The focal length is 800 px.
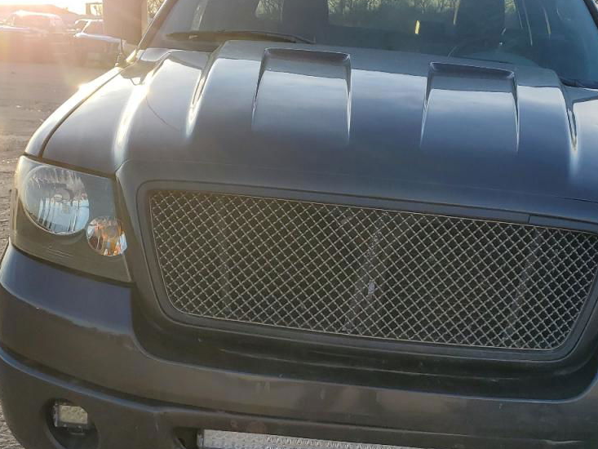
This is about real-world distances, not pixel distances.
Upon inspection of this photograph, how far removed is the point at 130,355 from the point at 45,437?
0.36m

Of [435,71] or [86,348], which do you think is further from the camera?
[435,71]

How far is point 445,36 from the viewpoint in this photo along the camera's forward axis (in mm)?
3174

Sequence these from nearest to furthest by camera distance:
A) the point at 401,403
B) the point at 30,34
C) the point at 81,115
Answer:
the point at 401,403 → the point at 81,115 → the point at 30,34

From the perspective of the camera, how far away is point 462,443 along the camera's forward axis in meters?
1.73

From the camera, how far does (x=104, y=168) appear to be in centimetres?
194

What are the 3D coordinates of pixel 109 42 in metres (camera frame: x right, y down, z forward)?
(-4.67, -4.51, 20.41)

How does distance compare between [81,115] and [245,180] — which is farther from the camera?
[81,115]

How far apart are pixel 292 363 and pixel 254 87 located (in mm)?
820

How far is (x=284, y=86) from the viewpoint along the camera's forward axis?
2.24m

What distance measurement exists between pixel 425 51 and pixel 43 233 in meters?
1.68

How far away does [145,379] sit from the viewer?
1778mm

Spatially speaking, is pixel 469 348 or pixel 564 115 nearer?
pixel 469 348

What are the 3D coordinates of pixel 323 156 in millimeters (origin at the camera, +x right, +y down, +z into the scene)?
(57, -156, 1856)

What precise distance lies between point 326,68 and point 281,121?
56 centimetres

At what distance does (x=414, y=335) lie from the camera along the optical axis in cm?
185

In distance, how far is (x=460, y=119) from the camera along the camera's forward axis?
2080 mm

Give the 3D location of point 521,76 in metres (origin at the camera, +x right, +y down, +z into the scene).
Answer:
(0.74, -0.49, 2.65)

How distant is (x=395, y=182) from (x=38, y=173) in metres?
0.90

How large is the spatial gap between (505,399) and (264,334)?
1.84ft

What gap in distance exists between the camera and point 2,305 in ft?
6.47

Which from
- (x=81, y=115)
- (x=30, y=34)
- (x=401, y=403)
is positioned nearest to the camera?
(x=401, y=403)

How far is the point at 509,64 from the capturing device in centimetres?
288
